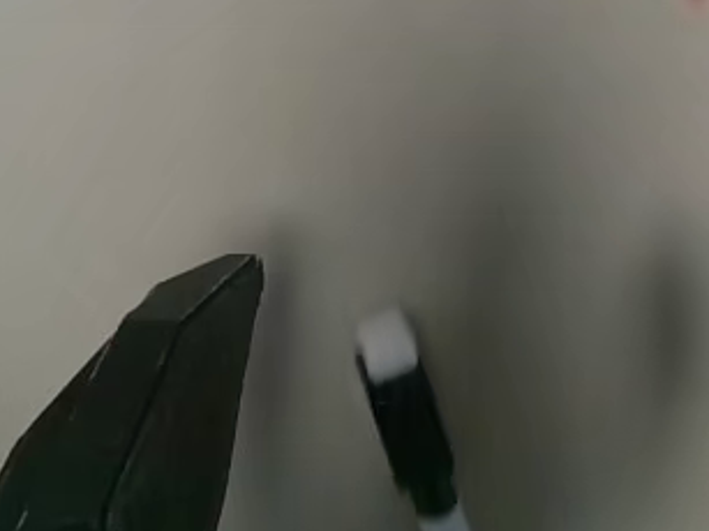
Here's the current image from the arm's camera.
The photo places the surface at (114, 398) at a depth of ninety-three millimetres.
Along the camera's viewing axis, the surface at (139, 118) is one hundred forty-one millimetres out.
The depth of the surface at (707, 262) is one hundred sixty-six millimetres.
